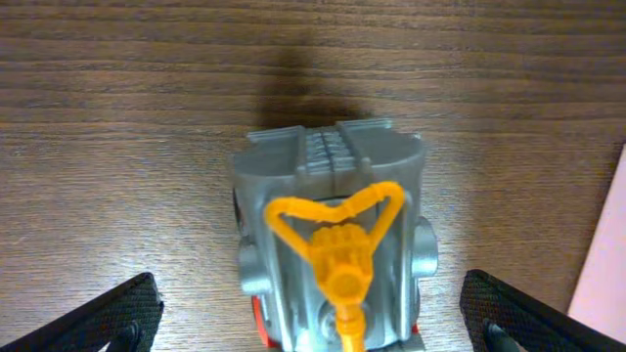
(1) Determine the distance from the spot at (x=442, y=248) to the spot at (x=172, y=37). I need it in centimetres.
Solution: 14.8 centimeters
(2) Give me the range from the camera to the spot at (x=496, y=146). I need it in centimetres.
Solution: 13.6 centimeters
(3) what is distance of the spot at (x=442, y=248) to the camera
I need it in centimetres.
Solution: 15.3 centimeters
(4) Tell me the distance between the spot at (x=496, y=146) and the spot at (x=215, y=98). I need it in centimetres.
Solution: 11.9 centimeters
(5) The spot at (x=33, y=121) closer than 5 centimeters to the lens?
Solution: No
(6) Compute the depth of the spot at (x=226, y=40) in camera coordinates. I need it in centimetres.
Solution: 11.7 centimeters
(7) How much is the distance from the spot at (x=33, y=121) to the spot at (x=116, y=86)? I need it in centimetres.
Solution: 3.8 centimeters
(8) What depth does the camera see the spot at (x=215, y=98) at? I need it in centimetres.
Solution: 12.5 centimeters
